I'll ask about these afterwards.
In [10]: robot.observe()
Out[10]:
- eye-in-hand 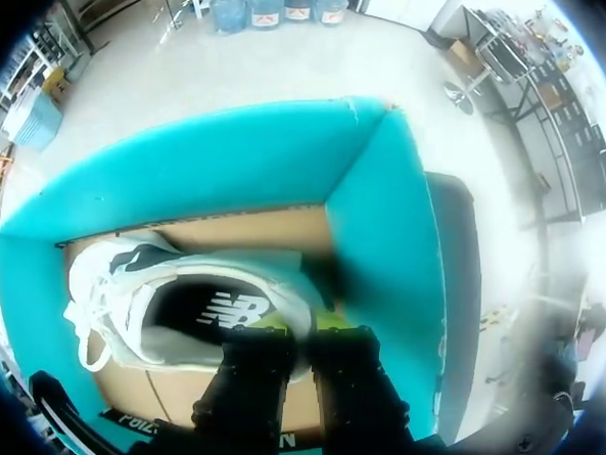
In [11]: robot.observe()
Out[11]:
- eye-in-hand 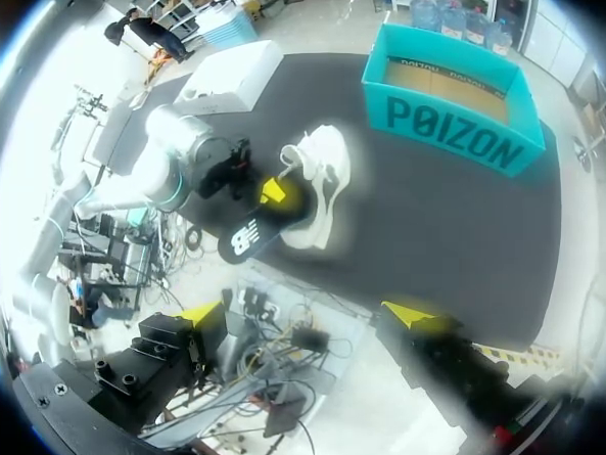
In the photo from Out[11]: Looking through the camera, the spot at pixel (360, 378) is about 98.0 centimetres away.
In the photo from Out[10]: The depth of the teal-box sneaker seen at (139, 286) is 9.1 centimetres.
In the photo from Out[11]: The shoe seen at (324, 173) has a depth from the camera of 40.2 centimetres.
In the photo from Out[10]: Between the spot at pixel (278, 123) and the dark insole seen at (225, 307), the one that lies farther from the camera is the dark insole seen at (225, 307).
